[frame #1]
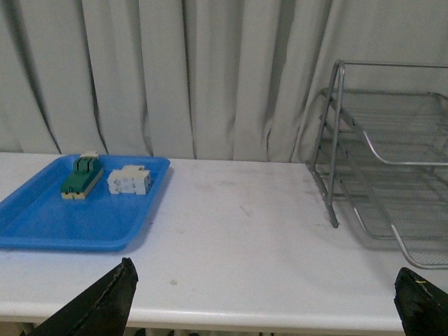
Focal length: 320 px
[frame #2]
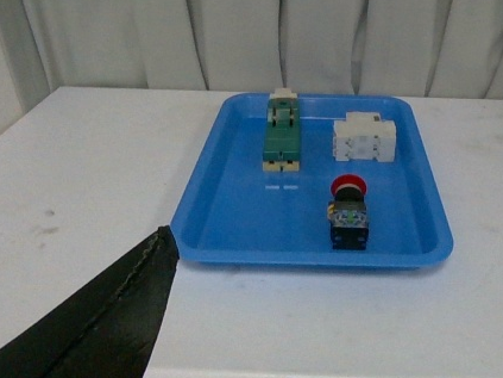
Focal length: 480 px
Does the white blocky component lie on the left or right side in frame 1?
left
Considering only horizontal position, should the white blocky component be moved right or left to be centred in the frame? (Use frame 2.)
left
